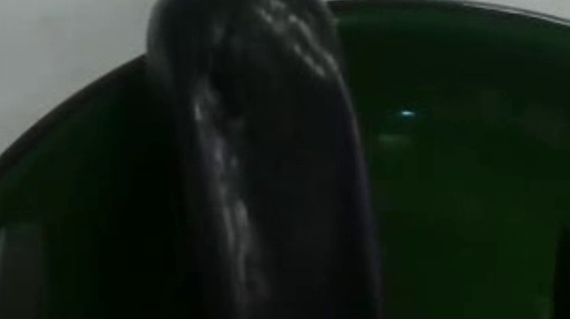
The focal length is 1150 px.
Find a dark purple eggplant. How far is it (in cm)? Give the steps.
Location: (266, 200)
Endpoints: (192, 219), (367, 180)
Size in pixels = √((367 − 192)² + (219 − 180)²) = 179 px
Real size ≈ 3.4 cm
Distance = focal length × real size ÷ size in pixels = 1150 × 3.4 ÷ 179 = 21.8 cm
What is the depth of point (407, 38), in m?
0.273
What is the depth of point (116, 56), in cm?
29.9
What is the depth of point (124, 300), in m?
0.255
